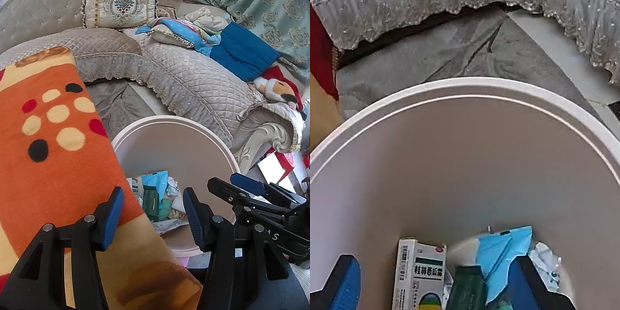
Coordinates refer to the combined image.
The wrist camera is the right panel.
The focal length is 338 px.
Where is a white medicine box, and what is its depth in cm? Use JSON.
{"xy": [420, 286], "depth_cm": 35.4}
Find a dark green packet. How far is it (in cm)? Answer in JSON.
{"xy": [467, 305], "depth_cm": 34.8}
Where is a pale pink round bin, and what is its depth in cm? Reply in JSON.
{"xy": [459, 89], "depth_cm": 24.8}
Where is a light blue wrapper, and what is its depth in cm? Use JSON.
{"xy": [502, 250], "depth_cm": 37.7}
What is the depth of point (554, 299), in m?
0.088
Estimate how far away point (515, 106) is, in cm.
23.4
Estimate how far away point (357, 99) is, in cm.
95.9
